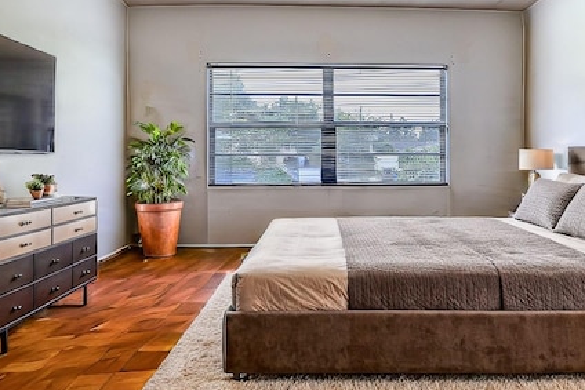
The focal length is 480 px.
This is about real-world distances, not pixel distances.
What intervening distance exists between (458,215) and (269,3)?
131 inches

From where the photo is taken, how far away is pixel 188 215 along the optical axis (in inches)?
225

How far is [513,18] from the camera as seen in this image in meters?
5.38

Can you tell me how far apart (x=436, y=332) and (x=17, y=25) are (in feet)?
11.6

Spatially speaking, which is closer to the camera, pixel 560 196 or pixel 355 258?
pixel 355 258

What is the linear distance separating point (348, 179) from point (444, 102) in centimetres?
149

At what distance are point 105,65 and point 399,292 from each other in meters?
4.13

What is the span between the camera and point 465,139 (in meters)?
5.54

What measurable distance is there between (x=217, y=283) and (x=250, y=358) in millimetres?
1941

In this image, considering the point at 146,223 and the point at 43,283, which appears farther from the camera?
the point at 146,223

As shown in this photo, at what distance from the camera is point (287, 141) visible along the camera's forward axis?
18.5 feet

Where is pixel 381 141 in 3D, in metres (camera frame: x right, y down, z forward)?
(1.07, -0.65, 5.61)

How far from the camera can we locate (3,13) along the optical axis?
11.3 feet

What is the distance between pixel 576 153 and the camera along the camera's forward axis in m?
4.12

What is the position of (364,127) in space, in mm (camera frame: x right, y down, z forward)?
(866, -808, 5594)

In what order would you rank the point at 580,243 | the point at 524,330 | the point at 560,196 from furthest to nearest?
the point at 560,196 > the point at 580,243 > the point at 524,330

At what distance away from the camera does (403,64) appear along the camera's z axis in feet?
18.0

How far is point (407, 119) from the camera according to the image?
5575 millimetres

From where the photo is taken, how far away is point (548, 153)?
175 inches

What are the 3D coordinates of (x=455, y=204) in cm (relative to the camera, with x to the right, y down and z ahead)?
(196, 11, 560)

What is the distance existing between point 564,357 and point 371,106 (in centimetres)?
385

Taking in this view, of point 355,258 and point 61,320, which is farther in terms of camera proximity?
point 61,320

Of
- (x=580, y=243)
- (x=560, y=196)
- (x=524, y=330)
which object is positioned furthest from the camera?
(x=560, y=196)
